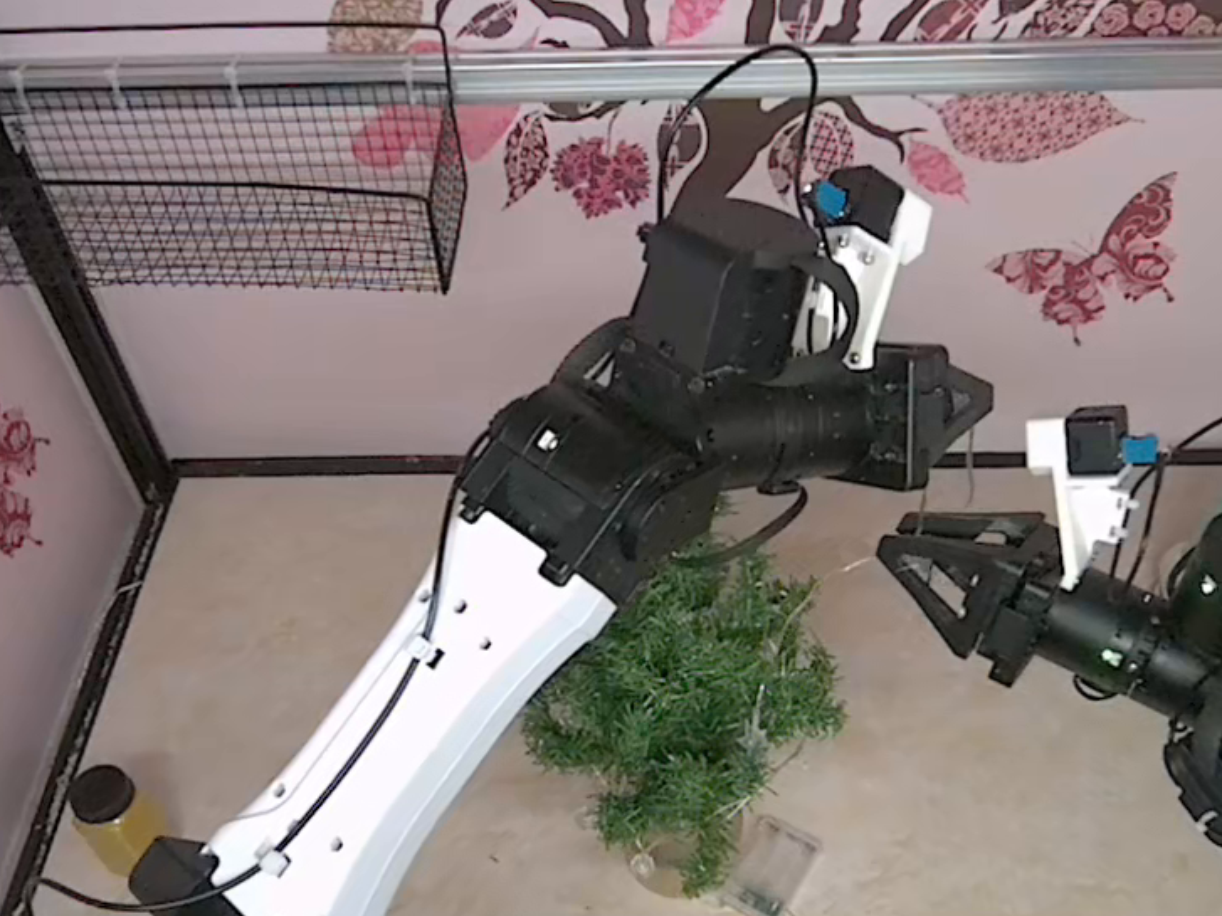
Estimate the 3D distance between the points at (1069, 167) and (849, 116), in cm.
20.0
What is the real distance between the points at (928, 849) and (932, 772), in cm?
7.3
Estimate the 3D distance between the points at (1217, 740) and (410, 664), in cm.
38.5
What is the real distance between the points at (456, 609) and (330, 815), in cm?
9.1
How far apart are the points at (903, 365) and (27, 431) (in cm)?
83.5
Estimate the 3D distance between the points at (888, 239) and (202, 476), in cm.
90.2
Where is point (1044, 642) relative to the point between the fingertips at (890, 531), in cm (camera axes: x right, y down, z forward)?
7.5, 6.2, -5.0
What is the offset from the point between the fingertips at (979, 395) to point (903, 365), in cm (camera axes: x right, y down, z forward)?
-5.7, 0.0, -9.5
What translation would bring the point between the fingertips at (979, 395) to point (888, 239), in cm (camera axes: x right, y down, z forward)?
-6.0, -6.3, -7.2
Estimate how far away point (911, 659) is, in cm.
107.9
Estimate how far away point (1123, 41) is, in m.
0.956
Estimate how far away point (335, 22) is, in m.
0.935
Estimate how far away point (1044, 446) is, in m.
0.632
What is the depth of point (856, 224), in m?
0.562
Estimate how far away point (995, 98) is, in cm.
100.6
